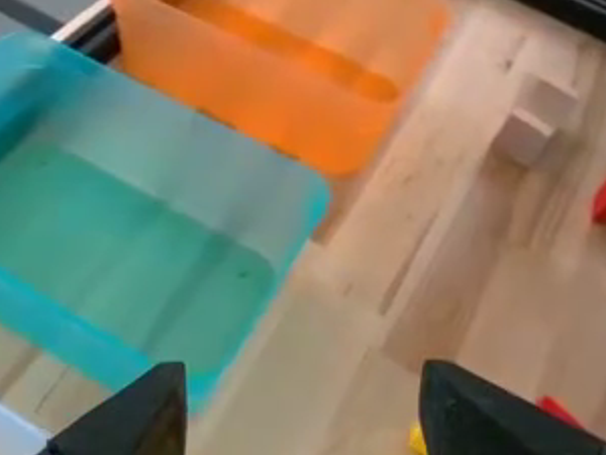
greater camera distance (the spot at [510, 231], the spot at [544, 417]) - The spot at [510, 231].
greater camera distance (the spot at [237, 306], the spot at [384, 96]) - The spot at [384, 96].
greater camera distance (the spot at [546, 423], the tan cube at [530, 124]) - The tan cube at [530, 124].
